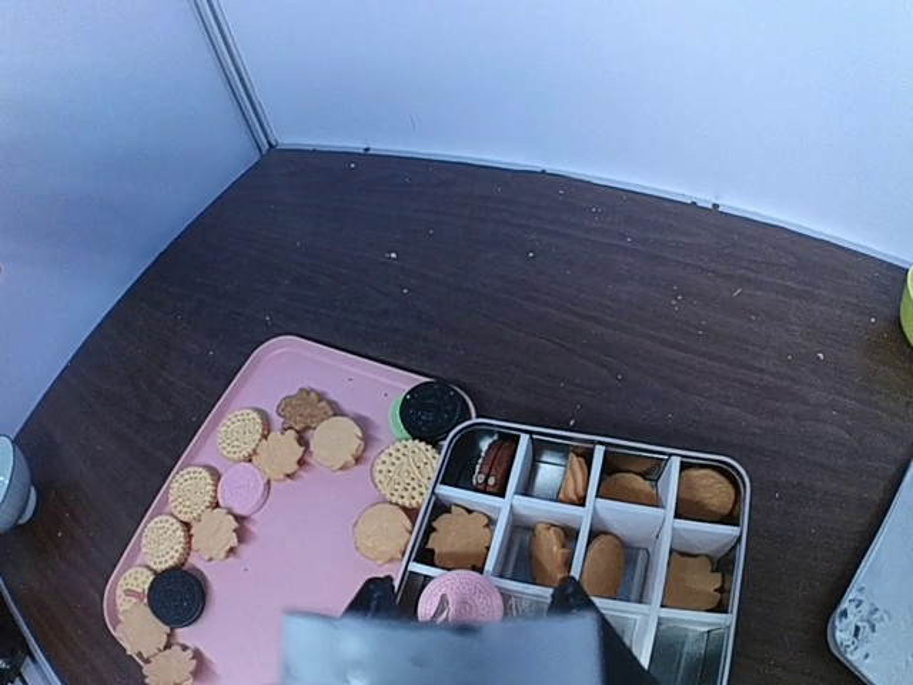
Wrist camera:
Should the robot shift its gripper right or left to close the space between the gripper and the pink tray at 296,560? Answer in JSON.
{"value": "left"}
Which direction, right or left, would a robot push the pale pink round cookie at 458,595 to get it to the pink tray at 296,560? Answer in JSON.
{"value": "left"}
Going by the photo, to move the pale pink round cookie to where the grey divided box at 682,645 is, would you go right or left? Answer in JSON.
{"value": "right"}
which way vertically in the image should the gripper go to move toward the grey divided box at 682,645, down or up? Answer in JSON.
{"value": "down"}
